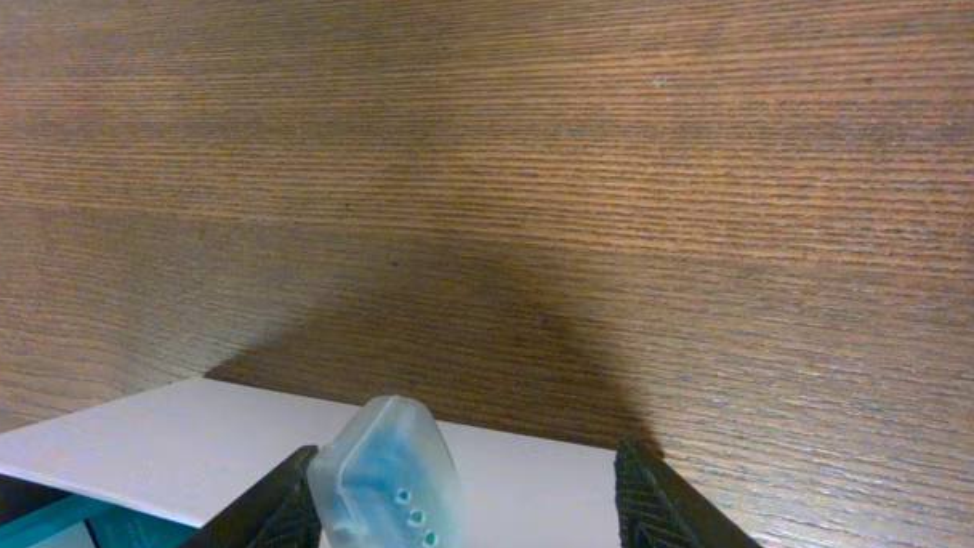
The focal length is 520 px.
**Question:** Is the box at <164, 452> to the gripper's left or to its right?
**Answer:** The box at <164, 452>? left.

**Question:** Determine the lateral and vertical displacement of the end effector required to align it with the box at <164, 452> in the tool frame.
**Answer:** Move 0.084 m left and 0.034 m down.

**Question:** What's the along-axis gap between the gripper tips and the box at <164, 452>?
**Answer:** Around 0.042 m forward.

